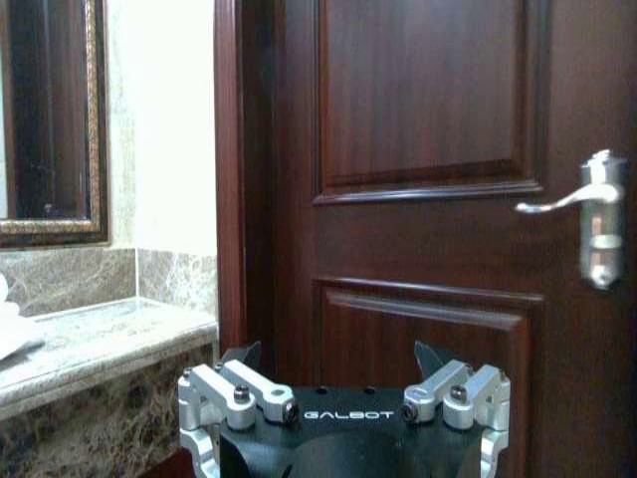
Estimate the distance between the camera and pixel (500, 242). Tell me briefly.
About 55 cm from the camera.

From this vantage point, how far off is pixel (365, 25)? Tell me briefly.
Maybe 67 cm.

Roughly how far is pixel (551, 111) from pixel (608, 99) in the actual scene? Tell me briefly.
7 cm or so.

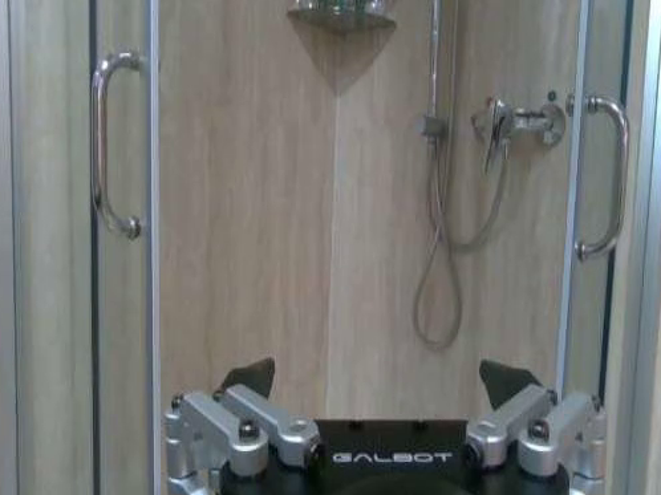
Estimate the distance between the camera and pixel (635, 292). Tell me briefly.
About 80 cm from the camera.

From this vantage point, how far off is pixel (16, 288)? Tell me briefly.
Maybe 79 cm.

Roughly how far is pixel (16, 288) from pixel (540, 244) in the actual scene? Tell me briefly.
105 cm or so.

